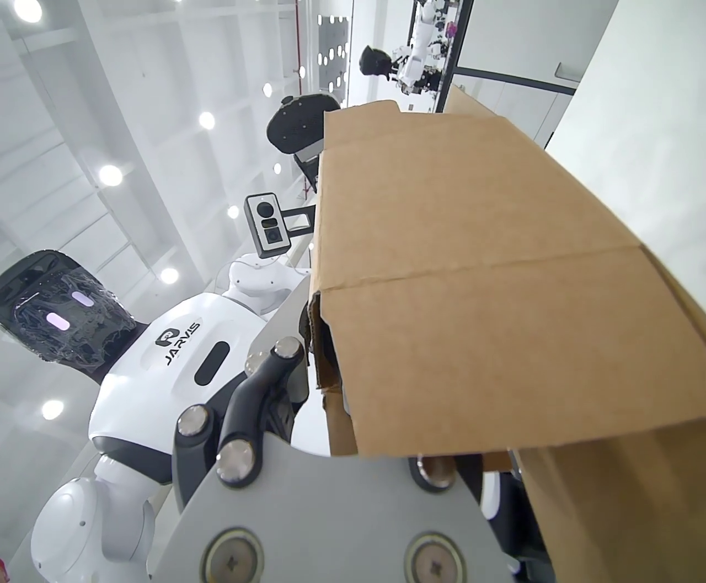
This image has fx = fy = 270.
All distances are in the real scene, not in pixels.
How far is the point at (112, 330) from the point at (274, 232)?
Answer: 36.6 cm
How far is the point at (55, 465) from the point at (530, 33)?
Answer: 443.1 cm
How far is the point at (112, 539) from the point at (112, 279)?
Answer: 330.3 cm
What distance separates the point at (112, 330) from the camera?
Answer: 43.2 cm
